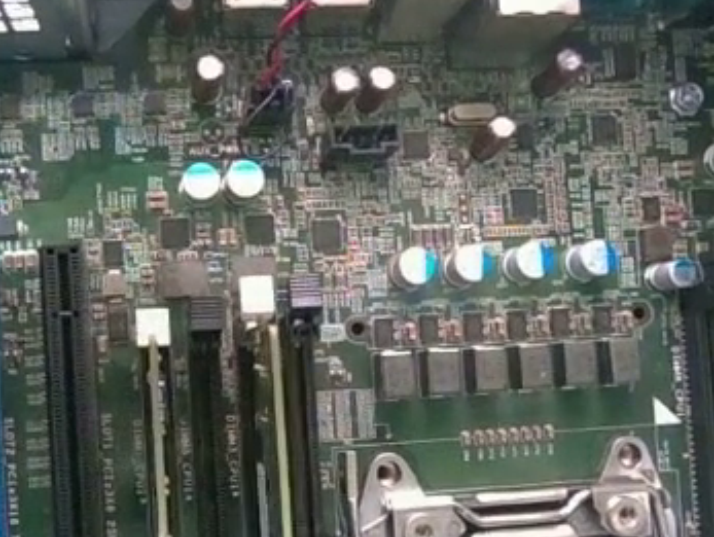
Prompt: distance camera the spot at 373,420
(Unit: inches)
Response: 7.1 in

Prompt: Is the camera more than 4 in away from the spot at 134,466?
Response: yep

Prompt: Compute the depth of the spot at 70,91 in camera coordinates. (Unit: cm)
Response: 17.7 cm

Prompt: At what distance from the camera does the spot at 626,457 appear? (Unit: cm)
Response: 19.2 cm

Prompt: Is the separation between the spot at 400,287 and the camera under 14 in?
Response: yep

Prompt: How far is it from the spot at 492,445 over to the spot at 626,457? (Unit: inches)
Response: 1.2 in

